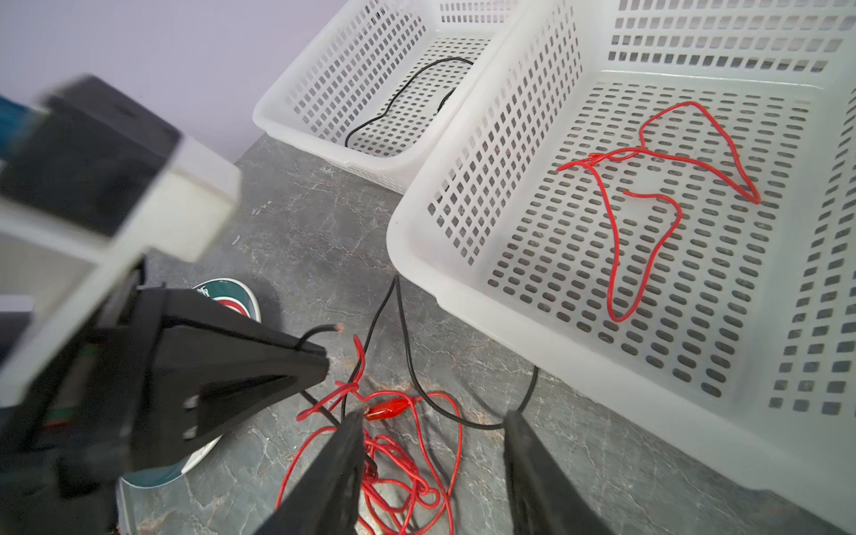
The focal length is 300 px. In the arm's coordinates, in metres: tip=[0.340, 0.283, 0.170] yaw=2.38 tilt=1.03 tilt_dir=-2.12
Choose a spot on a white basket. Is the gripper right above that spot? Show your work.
White basket: at (726, 366)
Spot straight below the gripper: (499, 435)
Offset right in the picture ≈ 0.152 m
Offset up in the picture ≈ 0.035 m
Picture right, in the arm's axes = (cos(yaw), sin(yaw)) = (cos(2.38), sin(2.38)) = (-0.724, 0.690)
Picture up, in the arm's axes = (-sin(yaw), cos(yaw)) = (-0.690, -0.724)
Move = offset right * picture right + offset up * picture up = 0.152 * (-0.724, 0.690) + 0.035 * (-0.690, -0.724) = (-0.134, 0.080) m
Target = tip + move = (0.340, 0.283) + (-0.134, 0.080) = (0.206, 0.363) m
Length of the move = sqrt((-0.134)^2 + 0.080^2) = 0.156 m
Lined up (within 0.02 m)? 0.156 >= 0.02, so no
